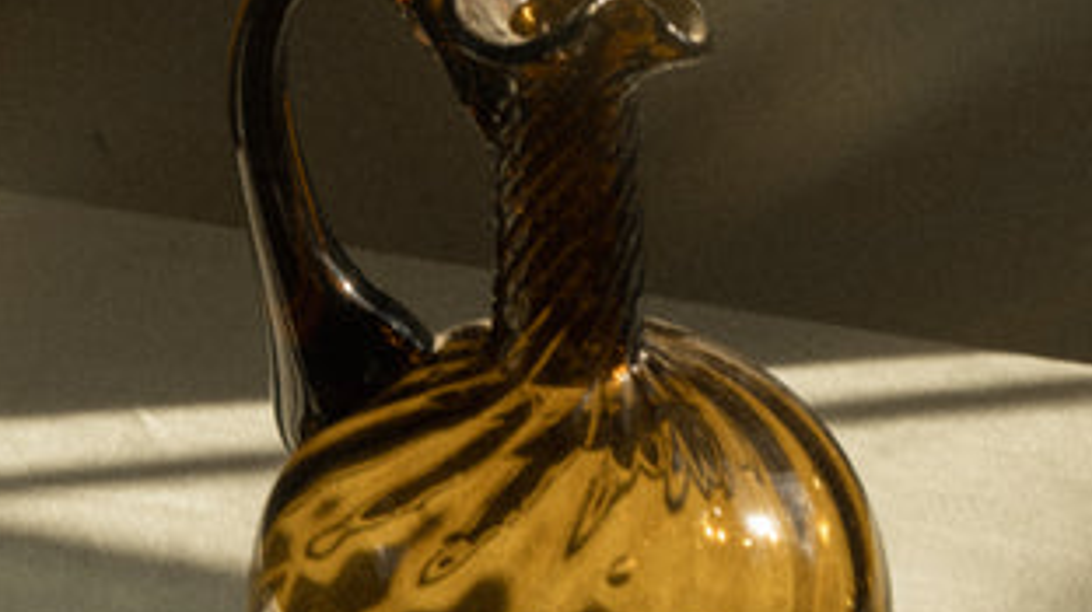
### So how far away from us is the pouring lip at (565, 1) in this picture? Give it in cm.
Somewhere near 67.8 cm.

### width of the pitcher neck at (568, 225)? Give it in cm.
2.6 cm, roughly.

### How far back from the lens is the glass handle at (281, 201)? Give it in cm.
That's 74.7 cm.

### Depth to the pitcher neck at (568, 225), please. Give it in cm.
That's 68.8 cm.

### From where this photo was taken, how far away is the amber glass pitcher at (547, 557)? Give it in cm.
It's roughly 67.5 cm from the lens.

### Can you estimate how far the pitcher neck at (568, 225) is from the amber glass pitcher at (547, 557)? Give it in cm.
Straight line: 6.2 cm.

